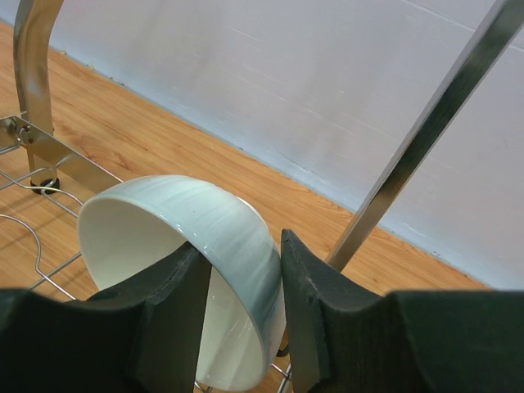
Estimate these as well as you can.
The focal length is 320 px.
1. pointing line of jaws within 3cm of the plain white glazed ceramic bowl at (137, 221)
No.
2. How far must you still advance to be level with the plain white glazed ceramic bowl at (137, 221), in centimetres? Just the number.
2.0
